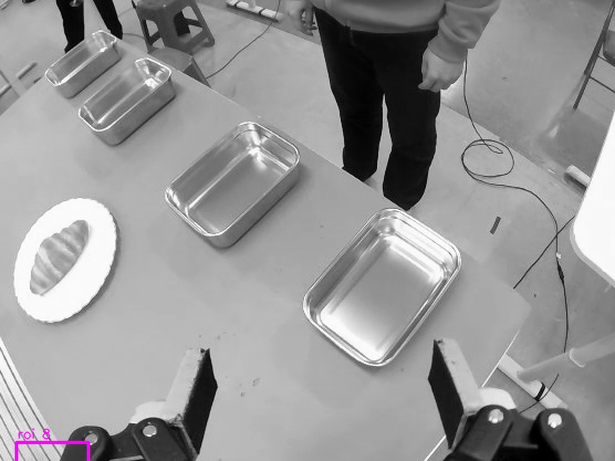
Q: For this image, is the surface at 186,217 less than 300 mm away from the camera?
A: No.
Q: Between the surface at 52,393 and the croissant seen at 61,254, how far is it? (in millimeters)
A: 217
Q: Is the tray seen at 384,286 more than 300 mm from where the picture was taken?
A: Yes.
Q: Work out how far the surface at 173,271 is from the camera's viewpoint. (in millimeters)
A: 555
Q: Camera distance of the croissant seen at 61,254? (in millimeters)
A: 551
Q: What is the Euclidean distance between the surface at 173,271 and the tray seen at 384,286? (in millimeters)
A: 298
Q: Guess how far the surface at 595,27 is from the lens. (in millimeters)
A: 2132
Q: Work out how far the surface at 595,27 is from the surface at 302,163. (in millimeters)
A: 2984
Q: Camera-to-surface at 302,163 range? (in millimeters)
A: 621
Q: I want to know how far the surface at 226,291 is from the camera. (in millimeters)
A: 533
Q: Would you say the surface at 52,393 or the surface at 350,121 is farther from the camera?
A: surface at 350,121
